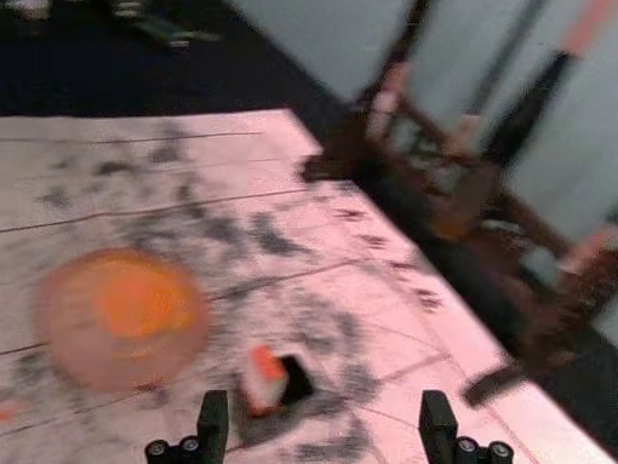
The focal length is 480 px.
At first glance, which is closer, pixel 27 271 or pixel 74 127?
pixel 27 271

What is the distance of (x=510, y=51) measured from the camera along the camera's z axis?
1.077 feet

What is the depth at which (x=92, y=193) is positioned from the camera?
373 millimetres

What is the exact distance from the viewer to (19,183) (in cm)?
35.8

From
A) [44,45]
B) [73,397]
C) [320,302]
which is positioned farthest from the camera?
[44,45]

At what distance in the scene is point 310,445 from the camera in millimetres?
266

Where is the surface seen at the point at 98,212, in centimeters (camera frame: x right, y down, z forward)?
(-15.9, -1.5, 35.9)

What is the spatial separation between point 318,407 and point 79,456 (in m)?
0.13

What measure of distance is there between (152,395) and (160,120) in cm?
30.1

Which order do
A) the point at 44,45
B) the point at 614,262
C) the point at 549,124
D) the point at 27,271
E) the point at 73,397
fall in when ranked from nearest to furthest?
the point at 73,397 < the point at 614,262 < the point at 27,271 < the point at 549,124 < the point at 44,45

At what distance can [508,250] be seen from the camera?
33.9 cm

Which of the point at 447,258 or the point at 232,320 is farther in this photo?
the point at 447,258

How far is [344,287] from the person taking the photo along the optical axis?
0.37 meters

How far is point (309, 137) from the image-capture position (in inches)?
21.08

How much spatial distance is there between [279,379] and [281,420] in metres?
0.06

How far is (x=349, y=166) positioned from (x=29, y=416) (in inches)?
13.47

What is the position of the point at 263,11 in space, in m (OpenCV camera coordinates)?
(-0.070, -0.339, 0.747)

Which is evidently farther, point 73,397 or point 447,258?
point 447,258

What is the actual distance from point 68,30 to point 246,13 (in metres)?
0.31

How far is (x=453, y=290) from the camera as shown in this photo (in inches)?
15.78

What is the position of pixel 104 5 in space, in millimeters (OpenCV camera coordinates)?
(-153, -170, 361)

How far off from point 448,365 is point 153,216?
0.25 meters

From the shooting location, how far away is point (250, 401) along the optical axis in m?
0.23
